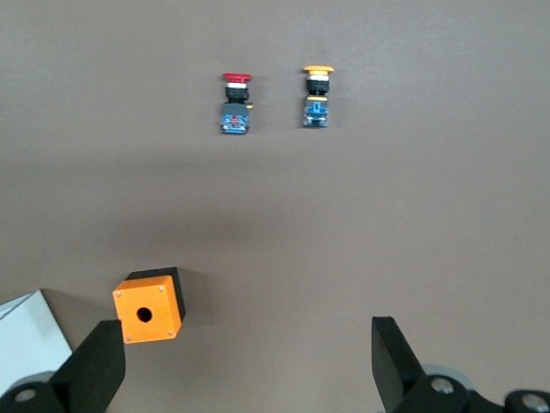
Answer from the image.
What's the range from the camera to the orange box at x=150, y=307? 55 cm.
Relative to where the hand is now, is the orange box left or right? Left.
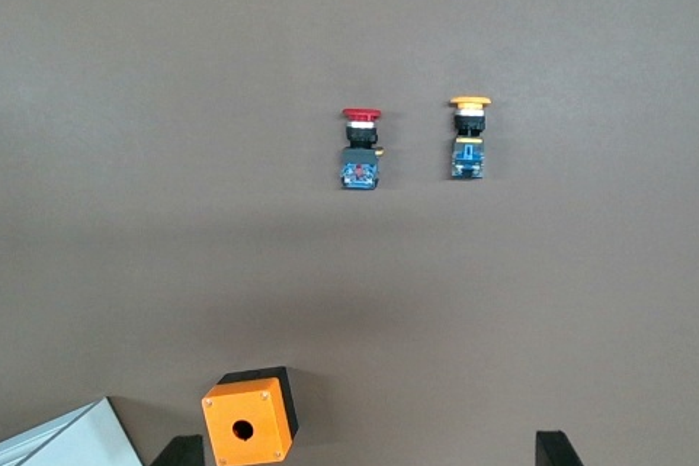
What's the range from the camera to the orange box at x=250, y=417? 56 cm.
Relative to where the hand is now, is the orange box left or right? Left.
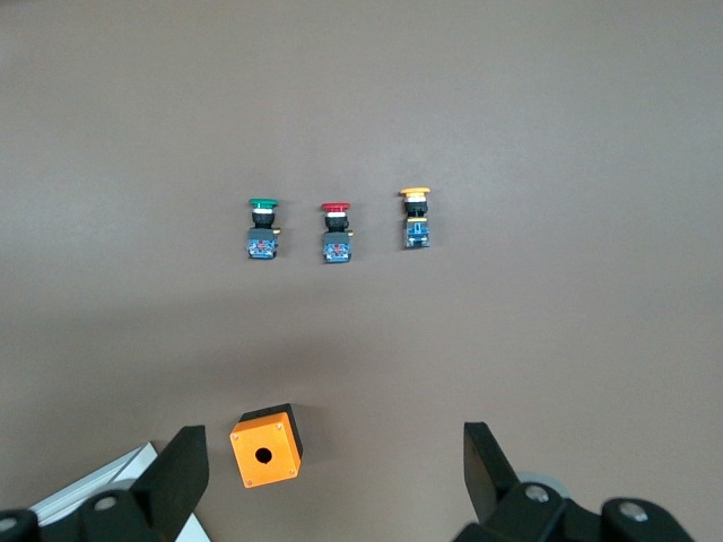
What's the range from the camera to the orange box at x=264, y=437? 56 cm.
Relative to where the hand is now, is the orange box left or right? Left.
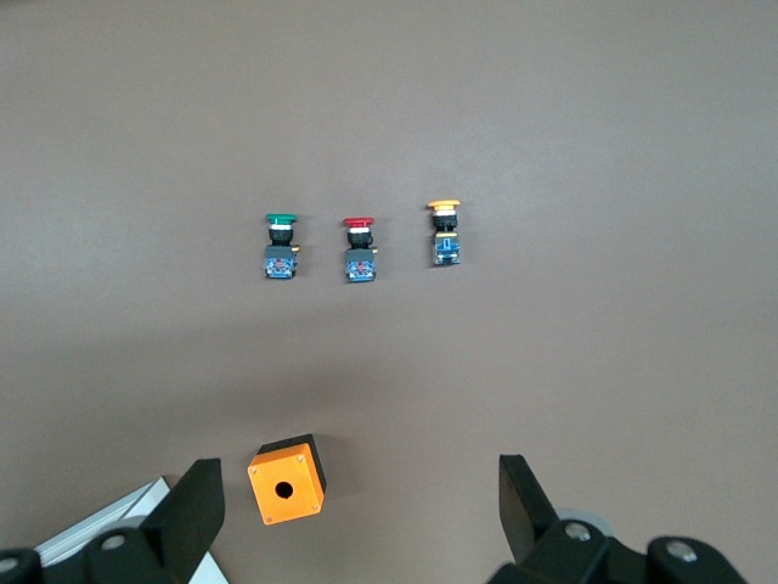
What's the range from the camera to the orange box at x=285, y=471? 56 cm.
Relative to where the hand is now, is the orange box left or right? Left.
